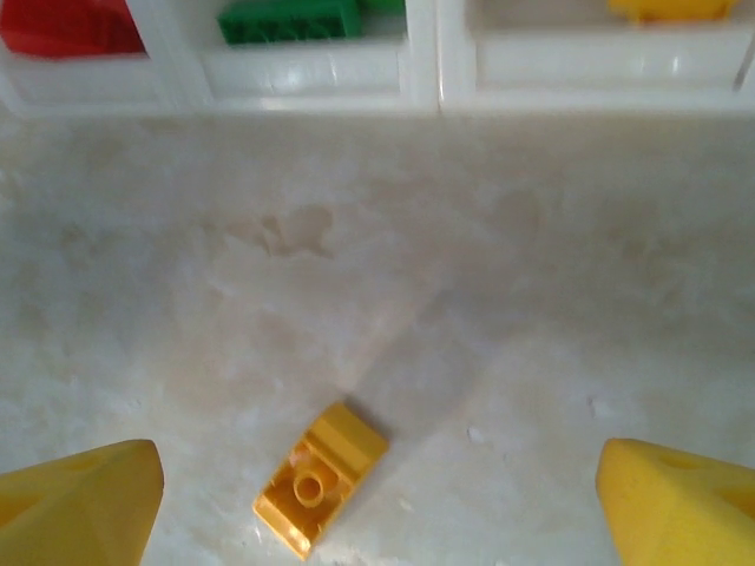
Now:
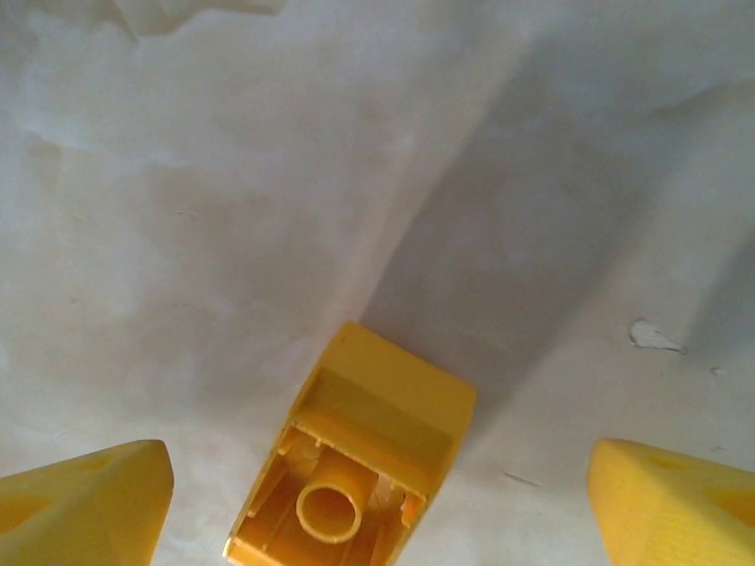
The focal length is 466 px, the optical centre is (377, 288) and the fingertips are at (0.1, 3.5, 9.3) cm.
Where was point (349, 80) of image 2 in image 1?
[358, 291]
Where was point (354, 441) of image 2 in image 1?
[328, 456]
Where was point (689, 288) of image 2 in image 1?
[494, 415]
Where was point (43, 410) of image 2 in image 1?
[172, 422]
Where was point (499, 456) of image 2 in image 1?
[400, 487]
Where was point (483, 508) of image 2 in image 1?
[388, 516]
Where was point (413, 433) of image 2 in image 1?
[354, 456]
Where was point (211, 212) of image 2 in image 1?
[285, 337]
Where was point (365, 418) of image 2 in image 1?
[334, 445]
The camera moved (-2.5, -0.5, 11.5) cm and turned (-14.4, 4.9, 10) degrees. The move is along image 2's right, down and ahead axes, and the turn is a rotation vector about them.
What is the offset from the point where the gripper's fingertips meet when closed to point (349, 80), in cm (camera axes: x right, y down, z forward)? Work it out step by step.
In image 1: (358, 291)
Lens distortion: small
Without the rotation = (358, 291) rotated by (14.4, -4.9, -10) degrees = (307, 179)
Shift in y = 179 − 80 = 99 px
Pixels from centre = 179 − 288 = -109 px
Depth = (focal length × move down − pixels from centre × move ahead) ÷ shift = (466 × (-0.5) − (-109) × 11.5) ÷ 99 = (-233 − (-1253.5)) ÷ 99 = 1020.5 ÷ 99 = 10.3 cm
Right of the camera = (x − centre x) × depth ÷ focal length = (349 − 377) × 10.3 ÷ 466 = -0.6 cm
Down from the camera = (y − centre y) × depth ÷ focal length = (80 − 288) × 10.3 ÷ 466 = -4.6 cm
From the fingertips = (right, down, depth) − fingertips = (-0.6, -4.6, 10.3) − (0.1, 3.5, 9.3) = (-0.7, -8.1, 1.0) cm
Between the fingers? no
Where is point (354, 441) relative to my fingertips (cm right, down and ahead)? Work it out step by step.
In image 1: (328, 456)
Lens distortion: small
Without the rotation = (328, 456) rotated by (14.4, -4.9, -10) degrees = (310, 343)
Shift in y = 343 − 441 = -98 px
Pixels from centre = 343 − 288 = 55 px
Depth = (focal length × move down − pixels from centre × move ahead) ÷ shift = (466 × (-0.5) − 55 × 11.5) ÷ (-98) = (-233 − 632.5) ÷ (-98) = -865.5 ÷ (-98) = 8.8 cm
Right of the camera = (x − centre x) × depth ÷ focal length = (354 − 377) × 8.8 ÷ 466 = -0.4 cm
Down from the camera = (y − centre y) × depth ÷ focal length = (441 − 288) × 8.8 ÷ 466 = 2.9 cm
From the fingertips = (right, down, depth) − fingertips = (-0.4, 2.9, 8.8) − (0.1, 3.5, 9.3) = (-0.5, -0.6, -0.5) cm
Between the fingers? yes
